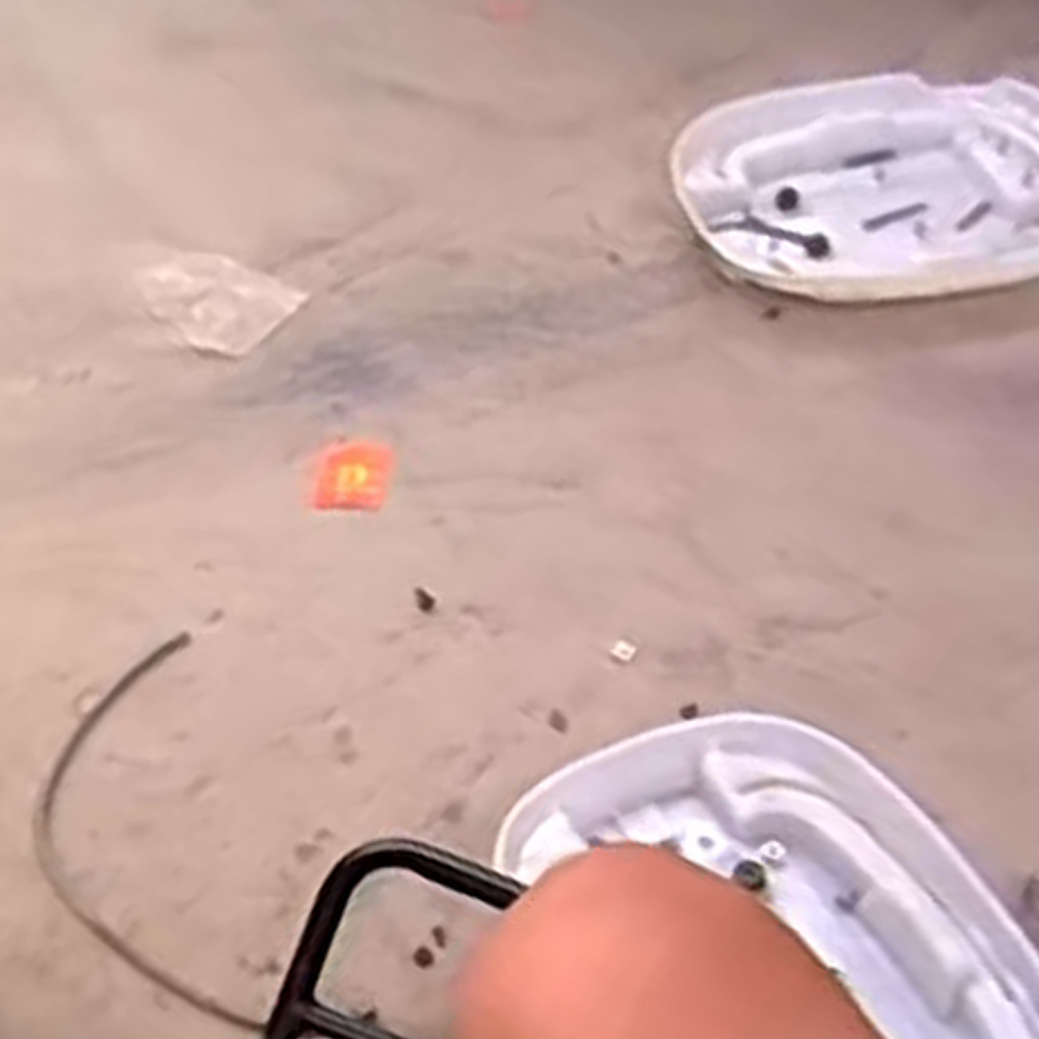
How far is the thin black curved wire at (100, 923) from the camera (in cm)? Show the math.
Edge pixels: (175, 632), (247, 1036)
Physical size: about 26.4 cm
Size in the image = sqrt((247 - 175)^2 + (1036 - 632)^2) = 410 px
Focal length: about 1650 px
Distance = focal length * physical size / size in the image = 1650 * 26.4 / 410 = 106.2 cm
